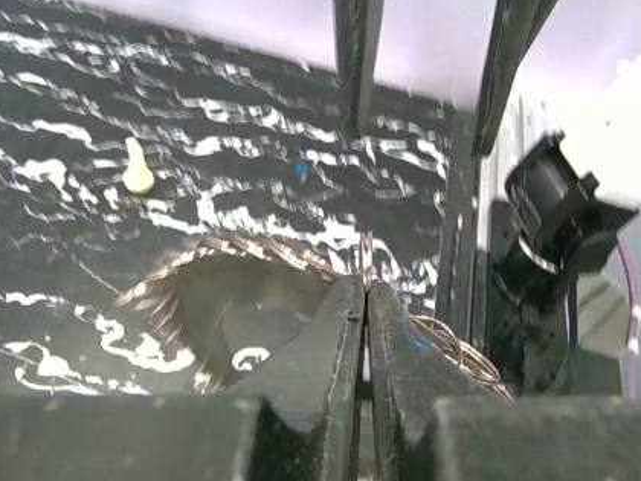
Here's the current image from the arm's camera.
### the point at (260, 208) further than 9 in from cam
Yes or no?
Yes

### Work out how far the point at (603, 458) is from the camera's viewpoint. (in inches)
The point at (603, 458) sits about 1.2 in away.

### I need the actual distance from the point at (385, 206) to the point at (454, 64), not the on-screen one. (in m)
I get 0.235 m.

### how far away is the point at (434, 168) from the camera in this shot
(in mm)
About 606 mm.

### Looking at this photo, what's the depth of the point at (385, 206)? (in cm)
I'd say 56.0 cm.

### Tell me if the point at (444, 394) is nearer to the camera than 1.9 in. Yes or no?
No

